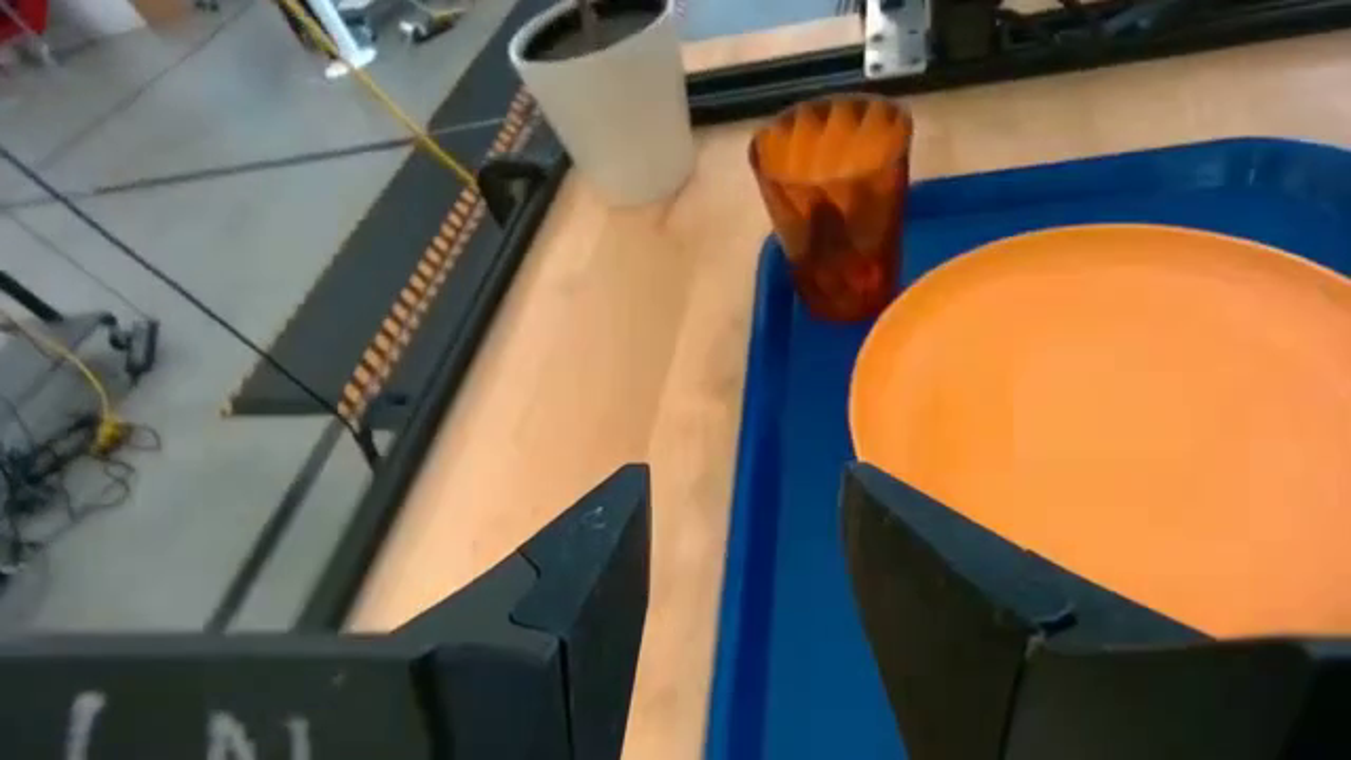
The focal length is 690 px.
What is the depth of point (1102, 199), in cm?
44.3
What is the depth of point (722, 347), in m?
0.454
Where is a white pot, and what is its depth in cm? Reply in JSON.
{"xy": [609, 96], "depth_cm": 49.1}
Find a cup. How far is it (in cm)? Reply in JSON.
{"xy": [834, 201], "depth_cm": 36.9}
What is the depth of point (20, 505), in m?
1.833
